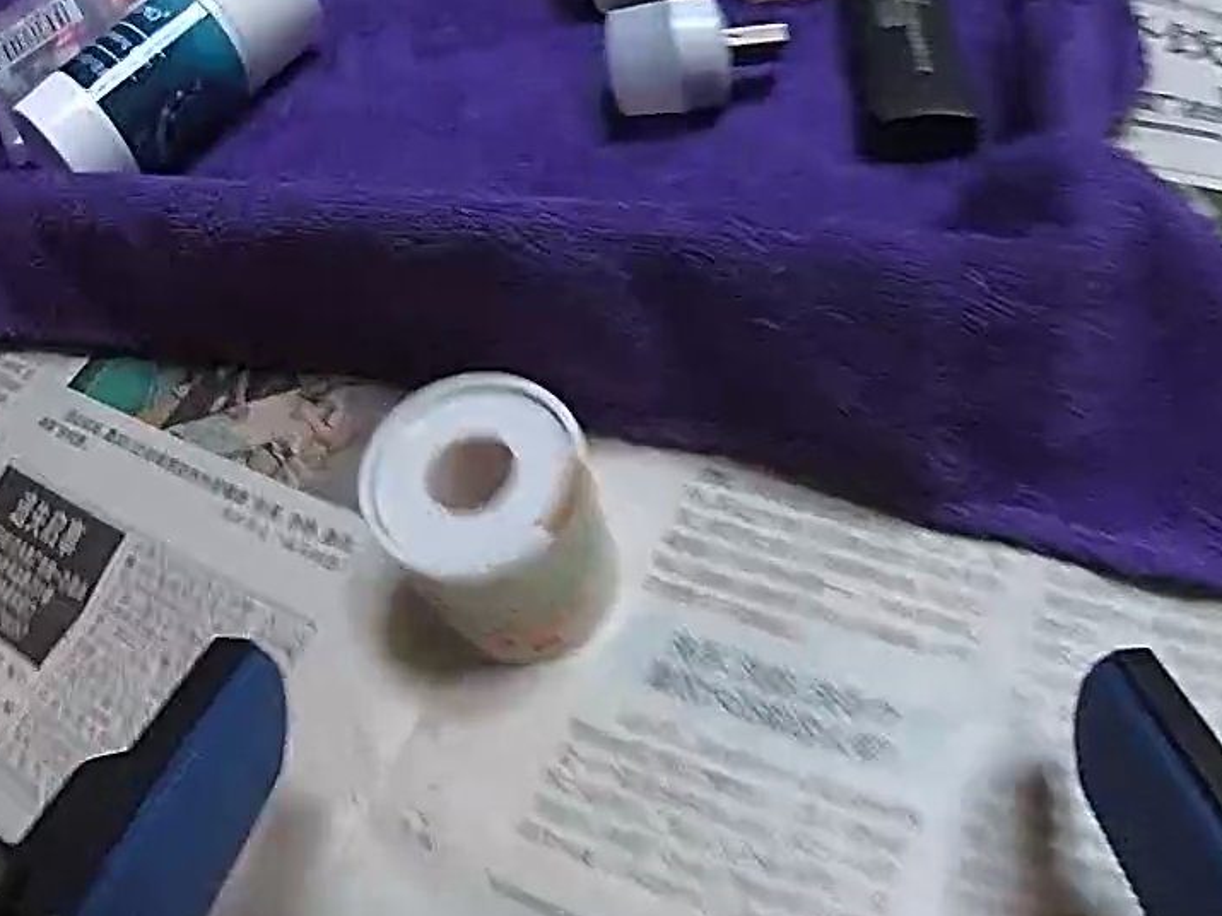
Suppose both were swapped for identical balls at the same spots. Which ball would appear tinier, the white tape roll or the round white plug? the round white plug
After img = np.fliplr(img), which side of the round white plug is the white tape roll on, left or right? right
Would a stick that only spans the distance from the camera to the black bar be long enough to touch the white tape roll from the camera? yes
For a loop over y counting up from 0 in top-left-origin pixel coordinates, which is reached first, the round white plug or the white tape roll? the round white plug
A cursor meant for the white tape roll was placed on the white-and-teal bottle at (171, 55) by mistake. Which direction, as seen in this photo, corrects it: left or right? right
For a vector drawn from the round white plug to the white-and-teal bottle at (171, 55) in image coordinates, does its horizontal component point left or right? left
